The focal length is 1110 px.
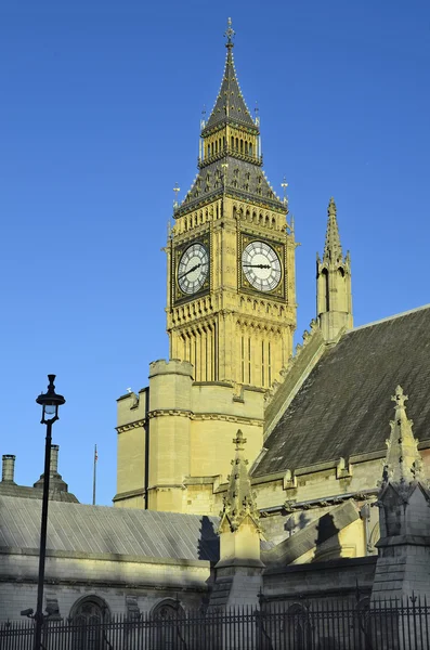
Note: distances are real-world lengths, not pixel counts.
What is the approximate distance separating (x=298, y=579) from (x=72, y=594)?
25.2 feet

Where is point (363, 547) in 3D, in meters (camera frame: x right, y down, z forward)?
(5.31, 7.97, 39.62)

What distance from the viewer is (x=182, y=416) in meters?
51.0

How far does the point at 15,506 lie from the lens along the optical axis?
40.3 meters

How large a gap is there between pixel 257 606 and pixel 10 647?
28.0 feet

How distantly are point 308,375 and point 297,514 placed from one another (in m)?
11.8

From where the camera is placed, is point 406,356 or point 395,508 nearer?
point 395,508

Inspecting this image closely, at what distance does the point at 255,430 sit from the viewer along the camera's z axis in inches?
2069

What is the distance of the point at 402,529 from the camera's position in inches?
1134

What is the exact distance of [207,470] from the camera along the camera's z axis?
50750 millimetres

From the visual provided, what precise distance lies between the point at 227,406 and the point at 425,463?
14.5m

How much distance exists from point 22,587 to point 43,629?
823 centimetres

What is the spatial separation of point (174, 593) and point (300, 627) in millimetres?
12202

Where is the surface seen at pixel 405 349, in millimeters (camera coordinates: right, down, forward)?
(8438, 1079, 48969)

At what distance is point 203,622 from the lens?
27.2 metres

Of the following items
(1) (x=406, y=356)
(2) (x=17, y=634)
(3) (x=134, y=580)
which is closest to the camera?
(2) (x=17, y=634)

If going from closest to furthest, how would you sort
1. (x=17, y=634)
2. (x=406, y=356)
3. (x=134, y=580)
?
(x=17, y=634) → (x=134, y=580) → (x=406, y=356)

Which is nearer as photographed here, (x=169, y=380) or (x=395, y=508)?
(x=395, y=508)

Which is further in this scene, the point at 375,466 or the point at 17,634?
the point at 375,466

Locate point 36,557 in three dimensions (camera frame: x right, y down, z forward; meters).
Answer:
(-5.89, 7.66, 36.47)

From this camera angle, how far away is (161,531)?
141 feet

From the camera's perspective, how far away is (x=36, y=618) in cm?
2491

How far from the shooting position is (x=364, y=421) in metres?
45.6
